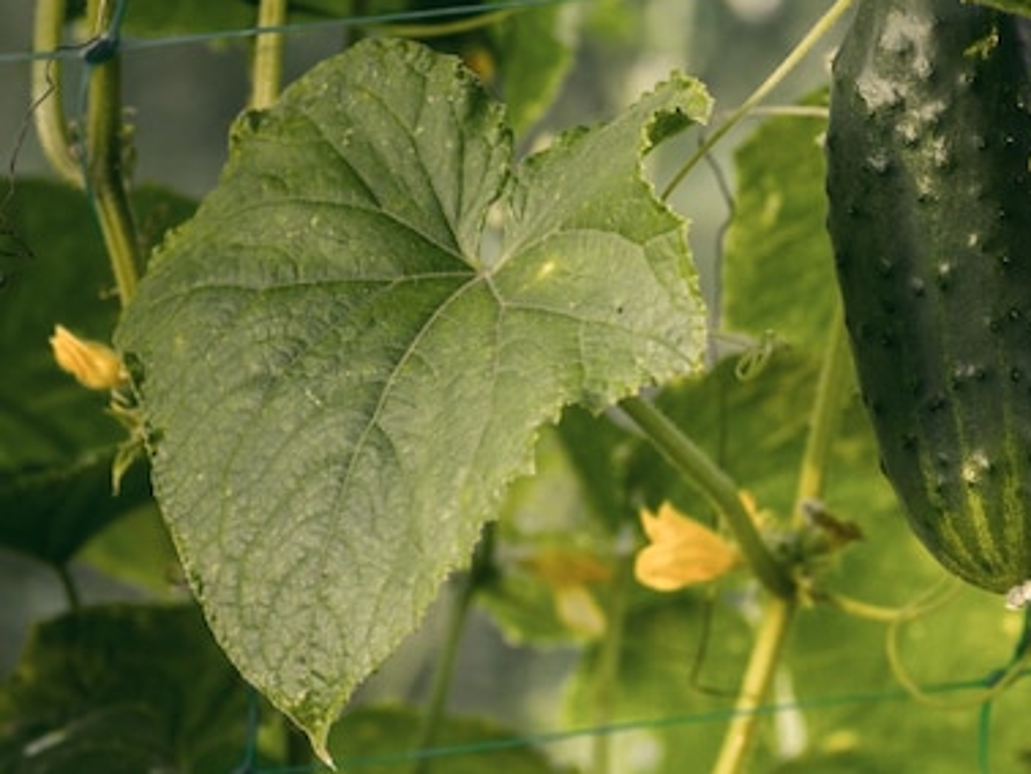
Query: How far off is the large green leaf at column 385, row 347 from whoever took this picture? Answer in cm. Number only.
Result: 74.2
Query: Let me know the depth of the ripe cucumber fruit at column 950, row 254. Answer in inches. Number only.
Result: 28.2
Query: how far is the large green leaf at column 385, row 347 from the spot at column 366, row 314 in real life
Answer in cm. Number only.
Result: 1.2
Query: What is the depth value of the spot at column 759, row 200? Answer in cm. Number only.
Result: 99.1
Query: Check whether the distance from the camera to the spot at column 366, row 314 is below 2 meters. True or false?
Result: True.
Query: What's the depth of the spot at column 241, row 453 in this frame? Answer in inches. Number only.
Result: 28.7
